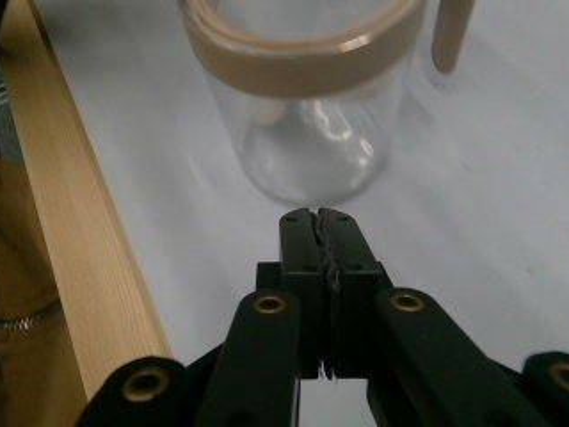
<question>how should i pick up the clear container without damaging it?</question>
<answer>grip it gently, don't squeeze hard</answer>
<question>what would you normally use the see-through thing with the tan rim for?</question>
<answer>holding drinks or other liquids</answer>
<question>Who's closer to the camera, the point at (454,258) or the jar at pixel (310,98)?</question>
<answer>The jar at pixel (310,98).</answer>
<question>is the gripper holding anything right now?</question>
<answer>no, it's closed and empty</answer>
